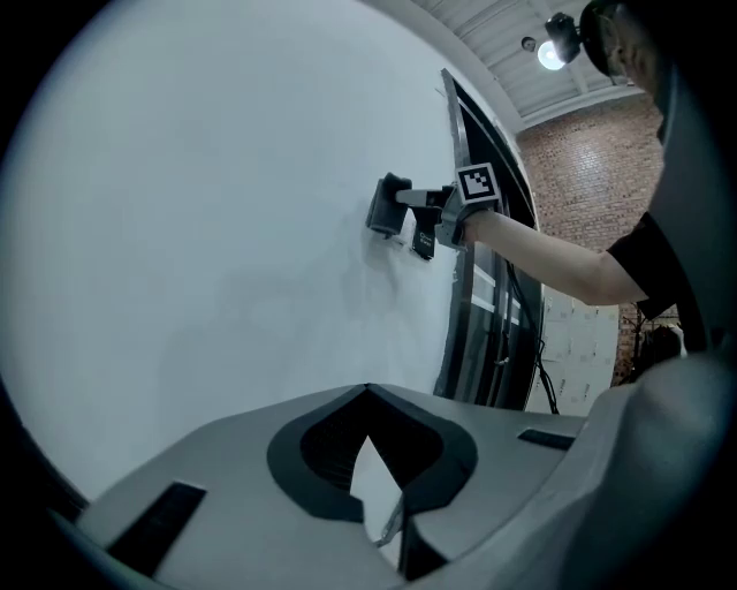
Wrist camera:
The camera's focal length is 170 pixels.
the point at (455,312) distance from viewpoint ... 479 mm
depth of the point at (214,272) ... 223 mm
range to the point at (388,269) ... 389 mm
